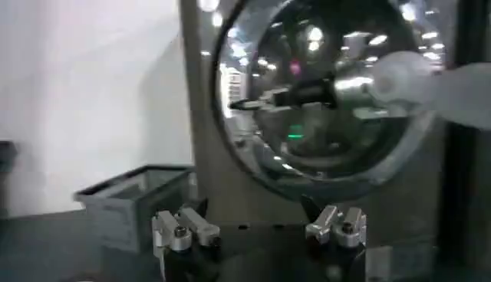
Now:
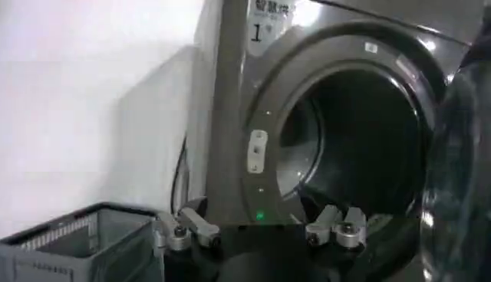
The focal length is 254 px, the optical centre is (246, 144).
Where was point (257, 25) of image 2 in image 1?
out of view
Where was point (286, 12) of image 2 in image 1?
out of view
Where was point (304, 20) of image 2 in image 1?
out of view
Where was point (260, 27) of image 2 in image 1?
out of view
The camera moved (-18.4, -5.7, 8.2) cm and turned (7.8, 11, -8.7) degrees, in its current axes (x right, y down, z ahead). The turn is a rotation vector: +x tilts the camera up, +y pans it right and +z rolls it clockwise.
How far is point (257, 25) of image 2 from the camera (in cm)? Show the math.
In image 1: out of view, so can't triangulate
Depth by eye ≈ 47.7 cm
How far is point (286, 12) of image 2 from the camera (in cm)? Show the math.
In image 1: out of view, so can't triangulate
Depth by eye ≈ 48.2 cm
